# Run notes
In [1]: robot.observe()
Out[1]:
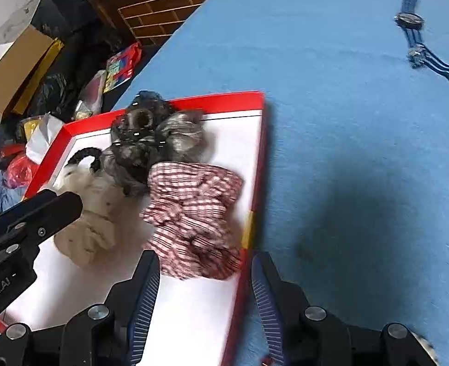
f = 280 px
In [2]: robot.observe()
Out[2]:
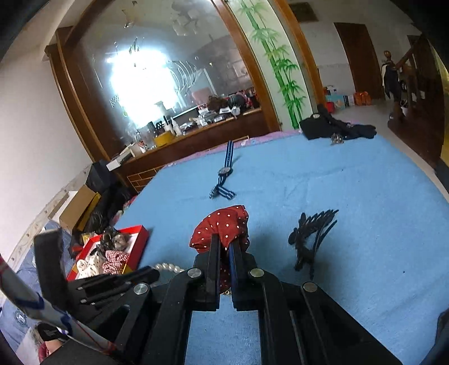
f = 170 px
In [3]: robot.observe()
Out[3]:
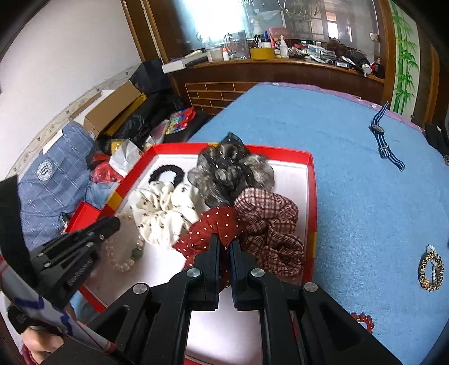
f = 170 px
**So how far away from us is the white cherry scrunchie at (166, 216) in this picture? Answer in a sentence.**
It's roughly 0.17 m from the lens.

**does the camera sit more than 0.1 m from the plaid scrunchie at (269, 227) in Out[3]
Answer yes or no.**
yes

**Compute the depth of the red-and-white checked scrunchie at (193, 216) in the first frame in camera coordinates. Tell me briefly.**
0.18 m.

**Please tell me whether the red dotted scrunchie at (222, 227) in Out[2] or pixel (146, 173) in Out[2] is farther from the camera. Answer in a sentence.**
Pixel (146, 173) in Out[2] sits farther back.

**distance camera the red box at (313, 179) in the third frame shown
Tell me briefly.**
Roughly 0.18 m from the viewpoint.

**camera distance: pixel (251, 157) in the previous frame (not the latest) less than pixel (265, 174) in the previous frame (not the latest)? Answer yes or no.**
no

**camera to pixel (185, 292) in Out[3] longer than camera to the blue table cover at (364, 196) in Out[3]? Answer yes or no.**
no

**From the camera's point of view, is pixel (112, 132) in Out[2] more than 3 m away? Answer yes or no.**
no

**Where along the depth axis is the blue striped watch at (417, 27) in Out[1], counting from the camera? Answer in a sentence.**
I'd estimate 0.27 m.

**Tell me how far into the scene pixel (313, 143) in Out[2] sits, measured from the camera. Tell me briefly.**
Approximately 0.45 m.

